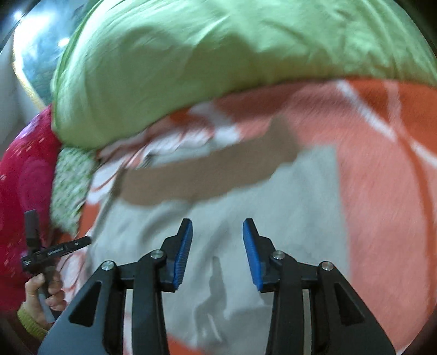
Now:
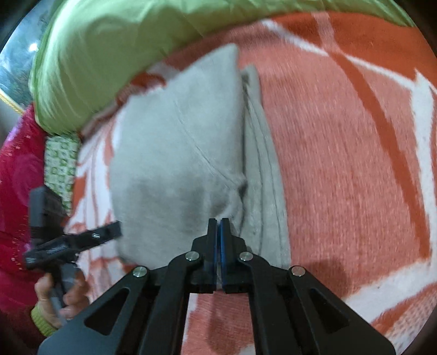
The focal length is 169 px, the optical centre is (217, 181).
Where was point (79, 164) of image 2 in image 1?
[93, 188]
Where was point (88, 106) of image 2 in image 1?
[112, 129]
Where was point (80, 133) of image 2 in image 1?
[99, 154]
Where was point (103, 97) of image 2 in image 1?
[132, 125]
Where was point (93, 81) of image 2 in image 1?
[122, 104]
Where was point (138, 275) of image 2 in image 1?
on the gripper
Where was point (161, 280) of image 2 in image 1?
on the gripper
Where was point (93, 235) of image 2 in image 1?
on the gripper
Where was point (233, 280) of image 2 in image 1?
on the gripper
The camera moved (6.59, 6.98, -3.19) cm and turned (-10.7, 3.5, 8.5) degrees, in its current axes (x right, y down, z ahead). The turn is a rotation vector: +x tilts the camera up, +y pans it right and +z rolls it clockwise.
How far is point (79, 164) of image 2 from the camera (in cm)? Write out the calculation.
Same point in image 1: (93, 188)
Lens distortion: too large to triangulate
Estimated depth ≈ 49.6 cm
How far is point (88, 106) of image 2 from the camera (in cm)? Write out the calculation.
Same point in image 1: (112, 129)
Lens distortion: too large to triangulate
Estimated depth ≈ 37.3 cm
